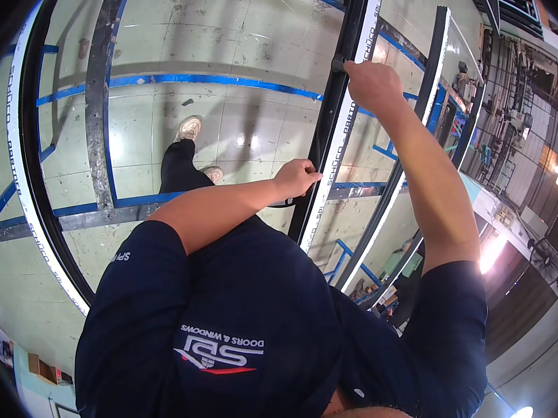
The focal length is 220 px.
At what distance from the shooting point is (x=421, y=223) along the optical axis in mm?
259

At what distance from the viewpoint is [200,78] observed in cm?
79.3

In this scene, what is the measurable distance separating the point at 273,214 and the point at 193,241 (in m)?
1.503

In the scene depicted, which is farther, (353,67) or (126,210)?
(126,210)

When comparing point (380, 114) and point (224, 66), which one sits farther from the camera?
point (224, 66)

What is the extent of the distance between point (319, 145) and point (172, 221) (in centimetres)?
39.3

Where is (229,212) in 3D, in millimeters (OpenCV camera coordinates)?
(-81, 5, 341)

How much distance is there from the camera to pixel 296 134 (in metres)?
1.439

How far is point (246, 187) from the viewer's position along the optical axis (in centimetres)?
36.5

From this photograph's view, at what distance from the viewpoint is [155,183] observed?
115.8 centimetres

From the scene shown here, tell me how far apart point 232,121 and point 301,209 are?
0.855m

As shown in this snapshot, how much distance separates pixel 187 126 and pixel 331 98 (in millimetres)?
872

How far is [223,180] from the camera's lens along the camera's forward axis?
1364 millimetres

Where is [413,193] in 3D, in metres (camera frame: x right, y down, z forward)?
(0.198, -0.023, 0.271)

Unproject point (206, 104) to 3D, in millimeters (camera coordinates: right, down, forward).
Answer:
(-408, -586, 1049)

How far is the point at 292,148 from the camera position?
1.496 metres

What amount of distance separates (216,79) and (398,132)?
88.1 cm

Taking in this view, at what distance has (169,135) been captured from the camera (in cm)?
104.9

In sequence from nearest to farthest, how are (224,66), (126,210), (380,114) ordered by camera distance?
(380,114) < (126,210) < (224,66)

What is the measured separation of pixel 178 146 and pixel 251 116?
1.683 feet

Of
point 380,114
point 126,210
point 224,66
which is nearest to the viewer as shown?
point 380,114

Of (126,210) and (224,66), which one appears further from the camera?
(224,66)

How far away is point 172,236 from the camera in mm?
246
